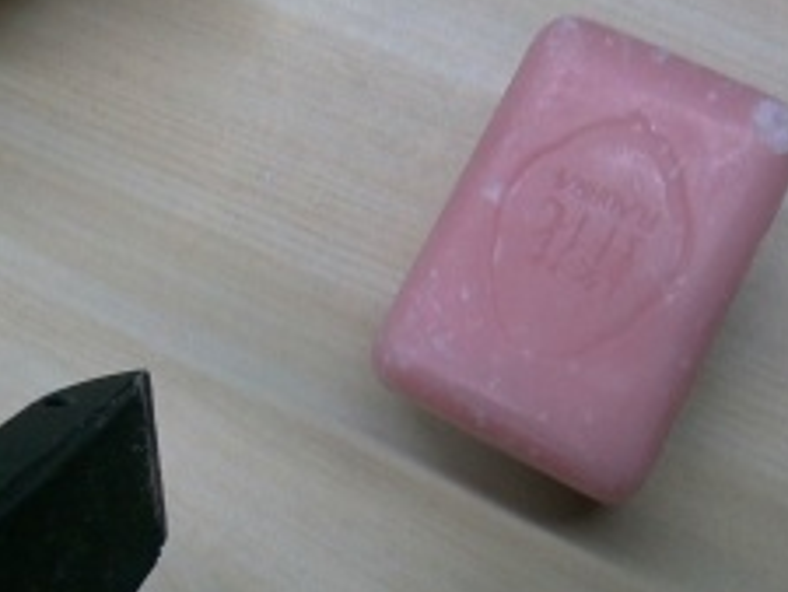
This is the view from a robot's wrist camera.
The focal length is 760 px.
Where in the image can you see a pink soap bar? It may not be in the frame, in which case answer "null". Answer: x=586, y=253
